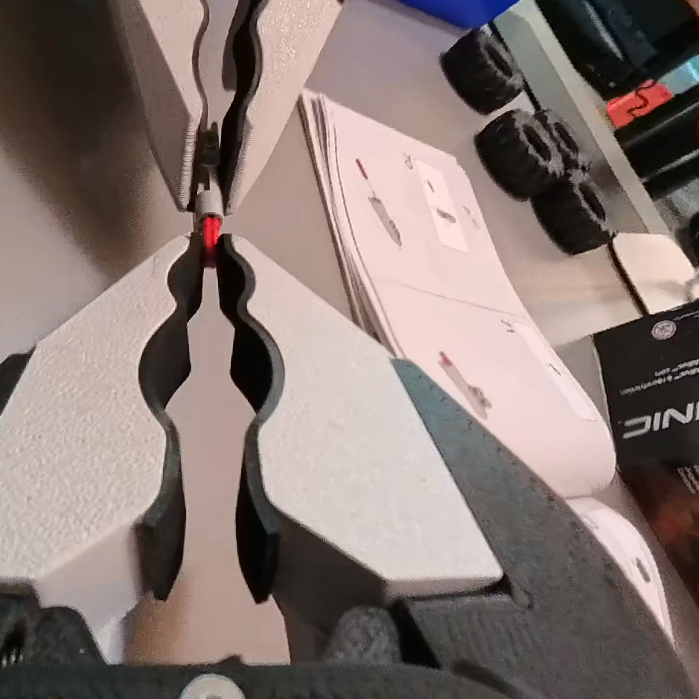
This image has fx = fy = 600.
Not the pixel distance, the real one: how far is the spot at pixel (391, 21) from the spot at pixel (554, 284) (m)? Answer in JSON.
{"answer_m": 0.200}
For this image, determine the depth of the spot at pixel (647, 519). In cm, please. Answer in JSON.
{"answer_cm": 35.2}
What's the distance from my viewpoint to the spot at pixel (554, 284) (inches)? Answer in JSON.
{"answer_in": 15.8}
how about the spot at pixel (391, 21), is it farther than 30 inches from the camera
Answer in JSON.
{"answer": false}
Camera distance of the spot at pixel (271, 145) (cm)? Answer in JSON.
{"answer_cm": 16.1}
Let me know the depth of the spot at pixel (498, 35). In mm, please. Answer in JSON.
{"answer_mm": 550}
